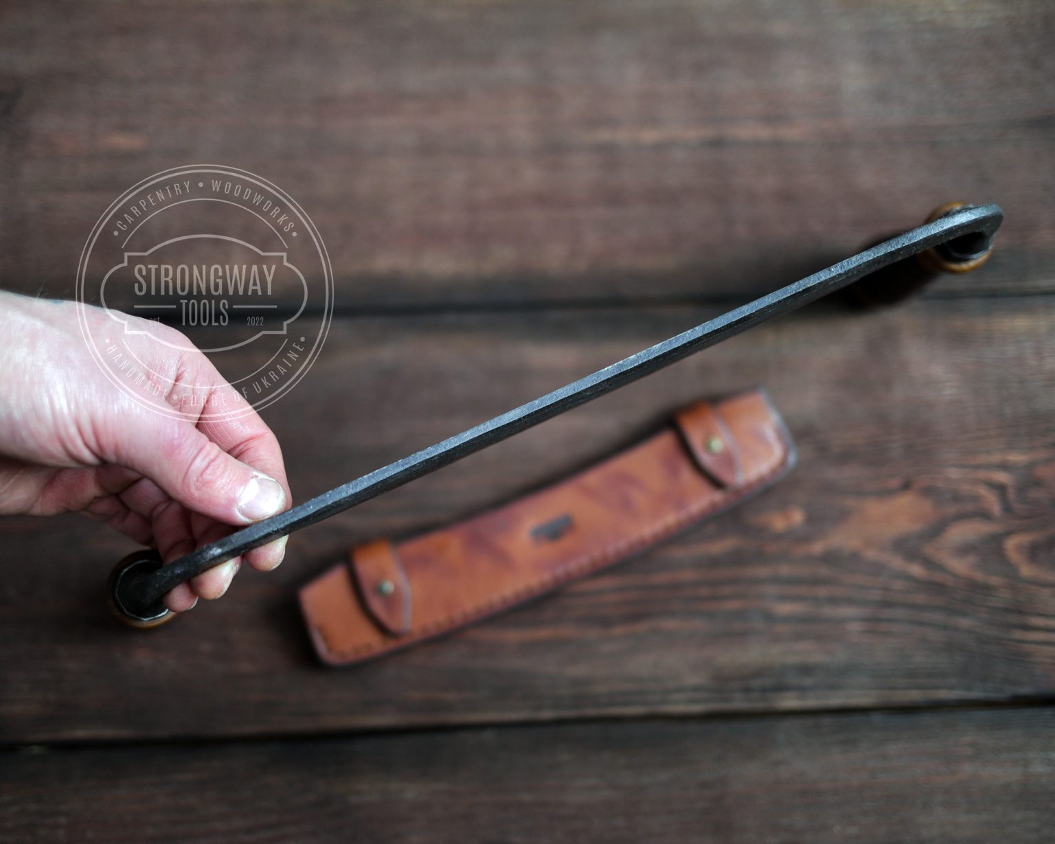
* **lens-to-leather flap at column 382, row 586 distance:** 478 mm
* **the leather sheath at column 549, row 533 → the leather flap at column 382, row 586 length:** 80 mm
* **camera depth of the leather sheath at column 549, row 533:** 492 mm
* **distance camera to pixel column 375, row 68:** 535 mm
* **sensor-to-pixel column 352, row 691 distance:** 482 mm
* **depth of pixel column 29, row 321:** 397 mm
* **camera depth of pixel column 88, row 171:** 522 mm
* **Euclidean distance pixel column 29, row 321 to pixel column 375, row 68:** 226 mm
